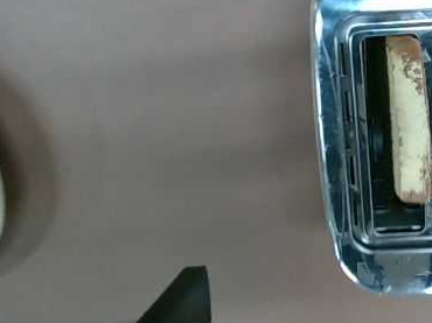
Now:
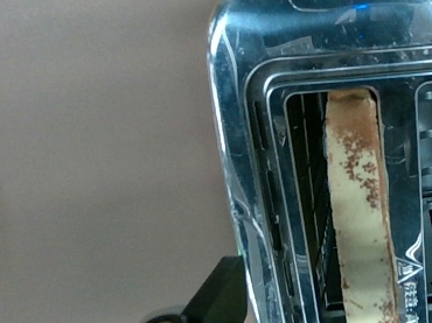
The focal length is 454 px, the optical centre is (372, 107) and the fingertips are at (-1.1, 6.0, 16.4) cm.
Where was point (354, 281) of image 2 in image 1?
[406, 140]
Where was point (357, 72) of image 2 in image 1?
[407, 24]
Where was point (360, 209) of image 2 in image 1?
[411, 94]
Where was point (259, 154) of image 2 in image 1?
[341, 79]
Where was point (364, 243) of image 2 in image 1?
[413, 115]
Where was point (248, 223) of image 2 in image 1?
[330, 124]
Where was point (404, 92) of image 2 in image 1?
out of view
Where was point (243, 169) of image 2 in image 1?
[331, 86]
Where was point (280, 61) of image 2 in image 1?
[359, 15]
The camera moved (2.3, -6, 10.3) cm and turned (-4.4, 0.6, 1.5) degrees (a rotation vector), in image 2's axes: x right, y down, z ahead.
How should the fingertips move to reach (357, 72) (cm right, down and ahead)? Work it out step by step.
Same point in image 1: (407, 24)
Lens distortion: small
Corrected for the turn = (407, 24) rotated by (4.4, -0.6, -1.5) degrees = (400, -13)
Disparity in y = -13 - 72 = -85 px
Pixels from centre = -13 - 107 = -120 px
Depth = (focal length * move down - pixels from centre * move ahead) / disparity = (454 * (-6) - (-120) * 10.3) / (-85) = (-2724 - (-1236)) / (-85) = -1488 / (-85) = 17.5 cm
Right of the camera = (x - centre x) * depth / focal length = (357 - 372) * 17.5 / 454 = -0.6 cm
Down from the camera = (y - centre y) * depth / focal length = (72 - 107) * 17.5 / 454 = -1.3 cm
From the fingertips = (right, down, depth) - fingertips = (-0.6, -1.3, 17.5) - (-1.1, 6.0, 16.4) = (0.5, -7.3, 1.1) cm
Would the fingertips close on that exact spot? no
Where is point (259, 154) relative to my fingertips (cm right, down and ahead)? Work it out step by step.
Same point in image 1: (341, 79)
Lens distortion: small
Corrected for the turn = (341, 79) rotated by (4.4, -0.6, -1.5) degrees = (335, 45)
Disparity in y = 45 - 154 = -109 px
Pixels from centre = 45 - 107 = -62 px
Depth = (focal length * move down - pixels from centre * move ahead) / disparity = (454 * (-6) - (-62) * 10.3) / (-109) = (-2724 - (-638.6)) / (-109) = -2085.4 / (-109) = 19.1 cm
Right of the camera = (x - centre x) * depth / focal length = (259 - 372) * 19.1 / 454 = -4.8 cm
Down from the camera = (y - centre y) * depth / focal length = (154 - 107) * 19.1 / 454 = 2.0 cm
From the fingertips = (right, down, depth) - fingertips = (-4.8, 2.0, 19.1) - (-1.1, 6.0, 16.4) = (-3.7, -4.0, 2.7) cm
Would the fingertips close on that exact spot? no
